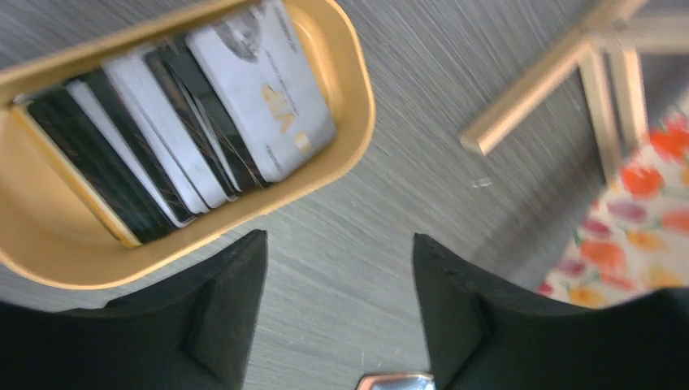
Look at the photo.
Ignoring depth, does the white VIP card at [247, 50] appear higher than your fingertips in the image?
yes

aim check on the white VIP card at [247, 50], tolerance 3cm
no

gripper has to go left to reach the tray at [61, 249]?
yes

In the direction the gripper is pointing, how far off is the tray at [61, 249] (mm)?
12mm

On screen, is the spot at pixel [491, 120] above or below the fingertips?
above

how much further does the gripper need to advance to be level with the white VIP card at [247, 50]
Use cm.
9.1cm

